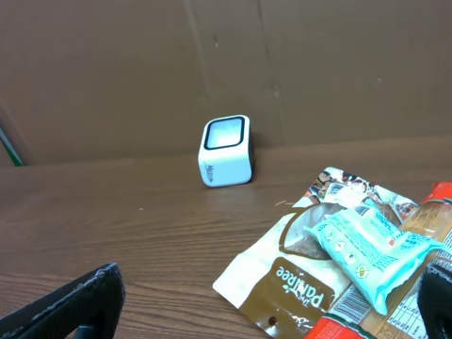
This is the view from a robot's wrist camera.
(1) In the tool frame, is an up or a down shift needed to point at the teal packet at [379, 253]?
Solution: Down.
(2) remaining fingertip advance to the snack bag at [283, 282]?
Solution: Roughly 14.7 cm.
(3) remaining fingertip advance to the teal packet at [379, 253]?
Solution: Roughly 13.7 cm.
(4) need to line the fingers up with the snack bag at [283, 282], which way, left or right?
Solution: Right.
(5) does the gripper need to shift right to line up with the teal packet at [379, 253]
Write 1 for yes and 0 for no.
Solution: 1
